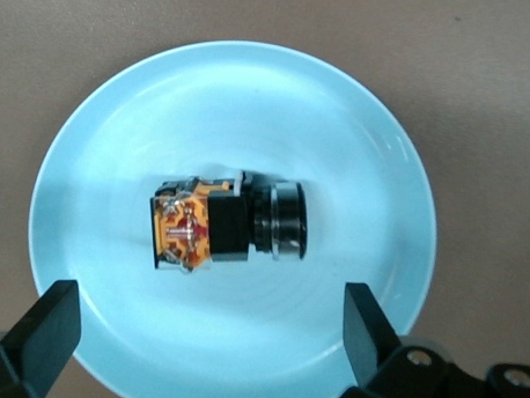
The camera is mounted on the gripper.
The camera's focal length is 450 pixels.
Estimate the straight-line distance from the gripper tips to the blue plate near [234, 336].
A. 7.6 centimeters
B. 4.7 centimeters
C. 12.1 centimeters
D. 19.4 centimeters
=> A.
